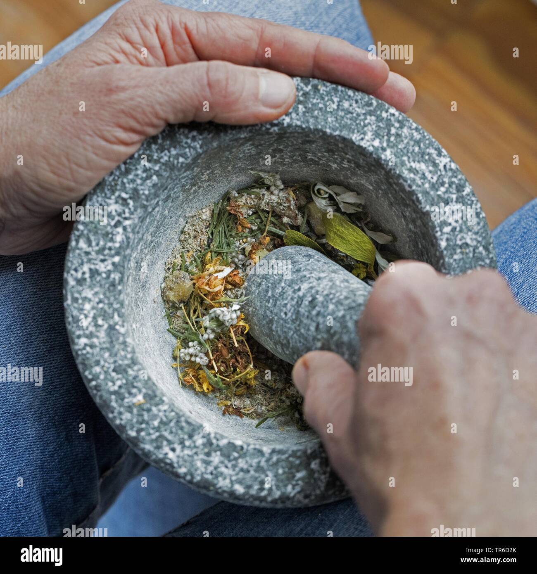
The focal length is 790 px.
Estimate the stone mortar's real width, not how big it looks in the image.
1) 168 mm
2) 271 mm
1)
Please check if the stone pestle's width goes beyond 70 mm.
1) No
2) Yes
1)
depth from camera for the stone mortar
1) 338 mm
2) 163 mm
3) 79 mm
1)
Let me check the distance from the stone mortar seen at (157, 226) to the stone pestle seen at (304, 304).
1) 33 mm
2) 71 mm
2)
